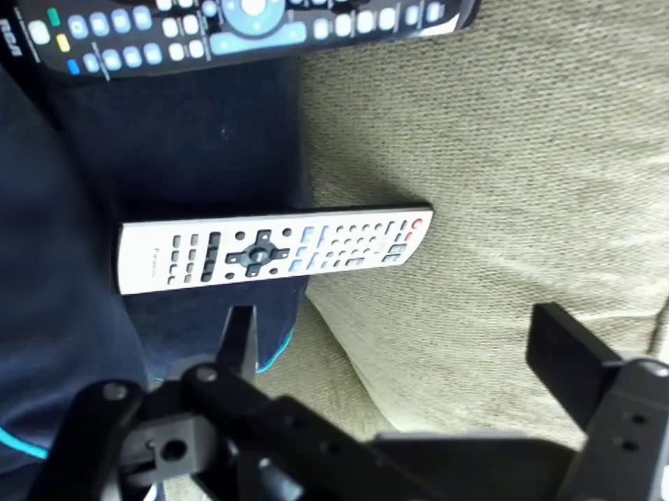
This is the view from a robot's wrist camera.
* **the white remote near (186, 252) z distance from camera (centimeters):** 27.6
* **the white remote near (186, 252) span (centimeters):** 18.0
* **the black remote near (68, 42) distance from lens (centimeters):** 20.6
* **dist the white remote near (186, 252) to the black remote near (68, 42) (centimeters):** 11.4
